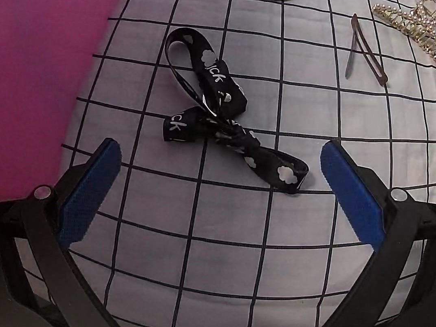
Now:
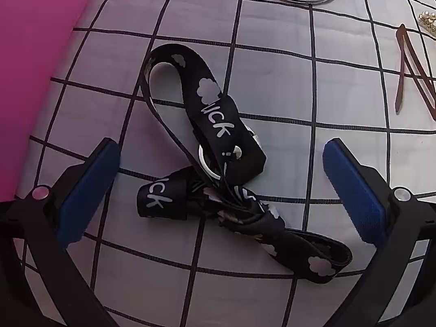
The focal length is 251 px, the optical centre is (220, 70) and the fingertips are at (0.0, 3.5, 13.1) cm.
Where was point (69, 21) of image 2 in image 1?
[104, 13]
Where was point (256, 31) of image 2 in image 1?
[242, 19]
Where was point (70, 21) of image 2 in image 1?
[104, 13]
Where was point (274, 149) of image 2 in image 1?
[252, 95]
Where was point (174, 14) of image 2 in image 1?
[183, 8]
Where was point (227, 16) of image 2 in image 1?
[221, 9]
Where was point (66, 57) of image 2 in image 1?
[104, 39]
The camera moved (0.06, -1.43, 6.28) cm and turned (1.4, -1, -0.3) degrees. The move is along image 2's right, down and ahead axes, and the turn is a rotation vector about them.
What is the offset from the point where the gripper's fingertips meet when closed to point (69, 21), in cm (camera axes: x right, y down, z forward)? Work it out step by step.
In image 1: (104, 13)
Lens distortion: too large to triangulate
Depth by eye ≈ 14.0 cm
Right of the camera ≈ -9.9 cm
Down from the camera ≈ -3.2 cm
Offset = (right, down, depth) − fingertips = (-9.9, -3.2, 14.0) − (0.0, 3.5, 13.1) = (-9.9, -6.7, 0.9) cm
Between the fingers? no
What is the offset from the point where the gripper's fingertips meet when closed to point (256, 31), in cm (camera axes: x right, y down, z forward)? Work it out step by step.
In image 1: (242, 19)
Lens distortion: small
Corrected for the turn = (242, 19) rotated by (-1.4, 1, 0.3) degrees = (247, 25)
Parallax in x = 247 − 256 = -9 px, too small to triangulate
Depth by eye ≈ 14.8 cm
Right of the camera = (x − centre x) × depth ÷ focal length = (256 − 220) × 14.8 ÷ 251 = 2.1 cm
Down from the camera = (y − centre y) × depth ÷ focal length = (31 − 70) × 14.8 ÷ 251 = -2.3 cm
Offset = (right, down, depth) − fingertips = (2.1, -2.3, 14.8) − (0.0, 3.5, 13.1) = (2.1, -5.8, 1.7) cm
Between the fingers? no
